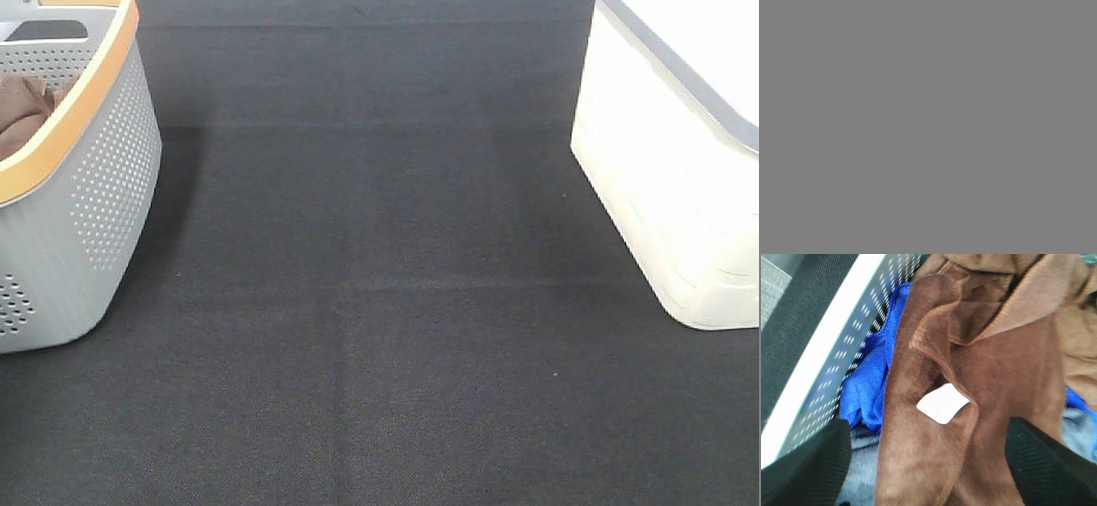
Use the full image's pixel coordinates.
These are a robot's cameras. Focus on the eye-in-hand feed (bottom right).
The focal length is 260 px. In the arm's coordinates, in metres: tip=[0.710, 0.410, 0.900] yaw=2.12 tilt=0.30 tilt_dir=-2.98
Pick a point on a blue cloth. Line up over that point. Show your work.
Blue cloth: at (866, 396)
Where the gripper would land: (914, 402)
Gap right in the picture ~ -0.036 m
Gap up in the picture ~ 0.003 m
Picture right, in the arm's axes = (cos(yaw), sin(yaw)) = (cos(2.12), sin(2.12)) = (-0.522, 0.853)
Picture up, in the arm's axes = (-sin(yaw), cos(yaw)) = (-0.853, -0.522)
Move = gap right * picture right + gap up * picture up = -0.036 * (-0.522, 0.853) + 0.003 * (-0.853, -0.522) = (0.016, -0.032) m
Goal = tip + move = (0.710, 0.410) + (0.016, -0.032) = (0.726, 0.378) m
Distance to move = sqrt(0.016**2 + (-0.032)**2) = 0.036 m
Lined up to begin with (within 0.02 m)? 0.036 >= 0.02, so no
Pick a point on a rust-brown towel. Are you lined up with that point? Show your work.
Rust-brown towel: at (992, 375)
Where the gripper would land: (914, 402)
Gap right in the picture ~ 0.064 m
Gap up in the picture ~ 0.020 m
Picture right, in the arm's axes = (cos(yaw), sin(yaw)) = (cos(2.12), sin(2.12)) = (-0.522, 0.853)
Picture up, in the arm's axes = (-sin(yaw), cos(yaw)) = (-0.853, -0.522)
Move = gap right * picture right + gap up * picture up = 0.064 * (-0.522, 0.853) + 0.020 * (-0.853, -0.522) = (-0.050, 0.044) m
Goal = tip + move = (0.710, 0.410) + (-0.050, 0.044) = (0.660, 0.454) m
Distance to move = sqrt((-0.050)**2 + 0.044**2) = 0.067 m
Lined up (within 0.02 m)? 0.067 >= 0.02, so no
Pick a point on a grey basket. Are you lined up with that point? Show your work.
Grey basket: at (840, 343)
Where the gripper would land: (914, 402)
Gap right in the picture ~ -0.044 m
Gap up in the picture ~ 0.042 m
Picture right, in the arm's axes = (cos(yaw), sin(yaw)) = (cos(2.12), sin(2.12)) = (-0.522, 0.853)
Picture up, in the arm's axes = (-sin(yaw), cos(yaw)) = (-0.853, -0.522)
Move = gap right * picture right + gap up * picture up = -0.044 * (-0.522, 0.853) + 0.042 * (-0.853, -0.522) = (-0.013, -0.059) m
Goal = tip + move = (0.710, 0.410) + (-0.013, -0.059) = (0.697, 0.351) m
Distance to move = sqrt((-0.013)**2 + (-0.059)**2) = 0.060 m
Lined up (within 0.02 m)? 0.060 >= 0.02, so no
